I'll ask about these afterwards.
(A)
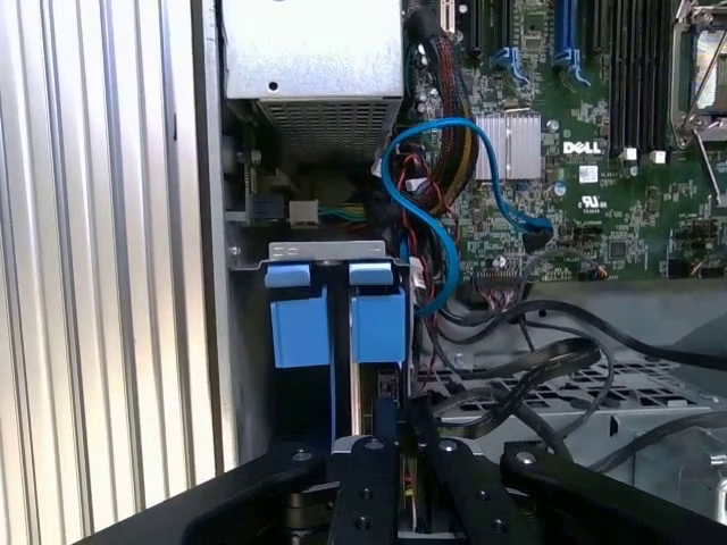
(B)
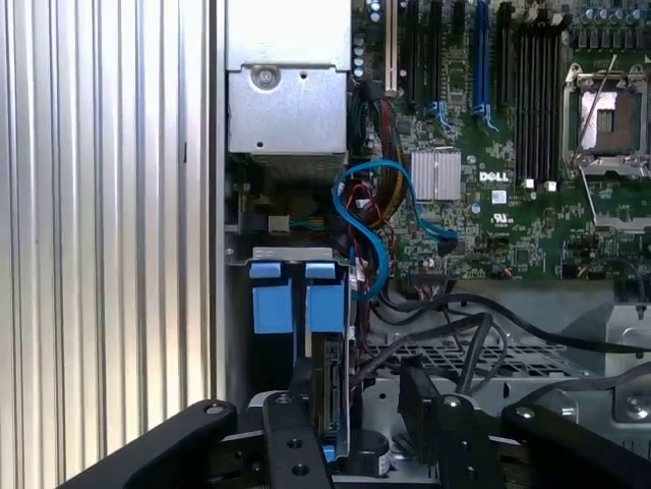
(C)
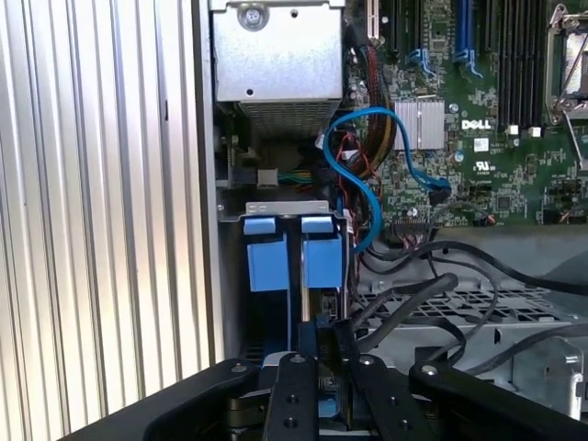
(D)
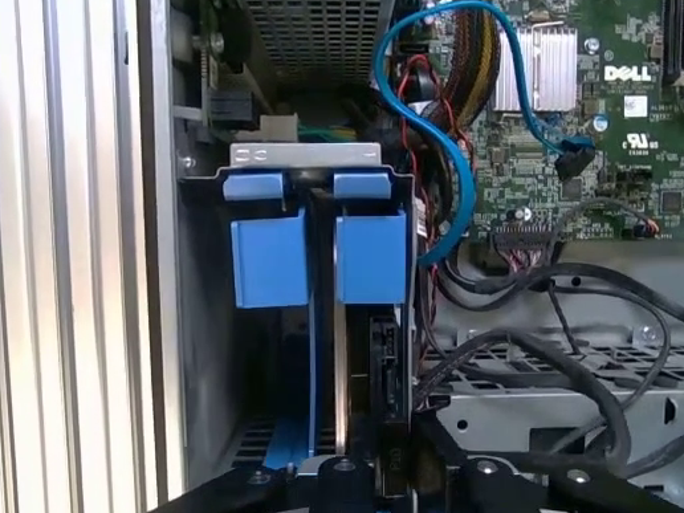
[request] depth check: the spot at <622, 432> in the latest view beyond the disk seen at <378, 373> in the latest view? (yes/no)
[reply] Yes.
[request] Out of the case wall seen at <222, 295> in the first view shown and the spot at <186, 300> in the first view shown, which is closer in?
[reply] The case wall seen at <222, 295> in the first view shown.
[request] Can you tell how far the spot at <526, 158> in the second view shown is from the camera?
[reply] 36.1 centimeters.
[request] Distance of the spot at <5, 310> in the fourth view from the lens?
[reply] 30.0 centimeters.
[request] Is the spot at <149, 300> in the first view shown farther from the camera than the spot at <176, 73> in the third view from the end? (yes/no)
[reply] No.
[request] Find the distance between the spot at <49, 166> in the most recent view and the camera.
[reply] 29.7 centimeters.
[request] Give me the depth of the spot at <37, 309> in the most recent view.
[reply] 30.1 centimeters.
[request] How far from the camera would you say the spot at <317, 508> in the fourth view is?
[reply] 9.1 centimeters.
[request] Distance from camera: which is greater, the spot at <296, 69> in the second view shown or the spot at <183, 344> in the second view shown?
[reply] The spot at <183, 344> in the second view shown.
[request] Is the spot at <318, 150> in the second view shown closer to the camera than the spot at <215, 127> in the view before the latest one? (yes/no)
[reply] No.
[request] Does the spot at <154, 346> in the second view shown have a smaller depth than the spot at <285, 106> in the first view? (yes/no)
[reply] No.
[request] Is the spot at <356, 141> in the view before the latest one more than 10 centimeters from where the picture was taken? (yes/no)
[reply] Yes.
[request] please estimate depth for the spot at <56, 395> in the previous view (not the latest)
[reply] 34.7 centimeters.
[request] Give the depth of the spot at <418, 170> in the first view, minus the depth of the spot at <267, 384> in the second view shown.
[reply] -5.1 centimeters.
